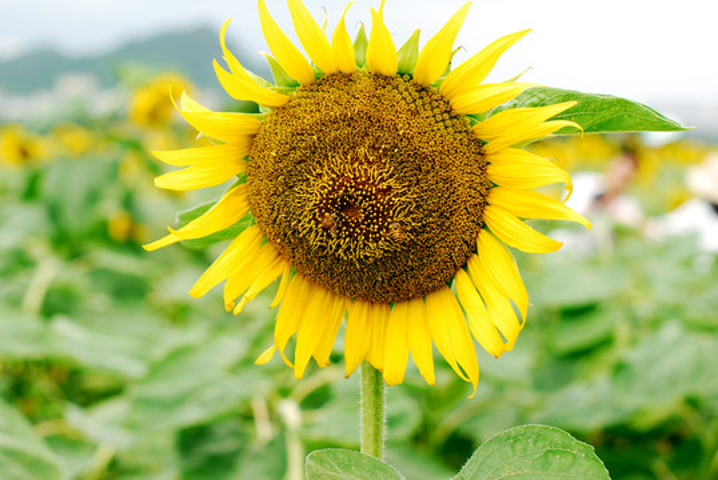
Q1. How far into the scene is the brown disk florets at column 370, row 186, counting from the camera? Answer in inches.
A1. 22.1 inches.

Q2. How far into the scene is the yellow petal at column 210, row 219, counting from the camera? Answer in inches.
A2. 22.4 inches.

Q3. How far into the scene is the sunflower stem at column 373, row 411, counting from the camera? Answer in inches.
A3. 21.3 inches.

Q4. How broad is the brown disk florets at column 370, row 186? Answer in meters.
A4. 0.140 meters.

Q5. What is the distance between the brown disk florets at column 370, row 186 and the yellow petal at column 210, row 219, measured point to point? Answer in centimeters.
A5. 9.5 centimeters.

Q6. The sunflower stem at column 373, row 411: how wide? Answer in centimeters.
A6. 1.2 centimeters.

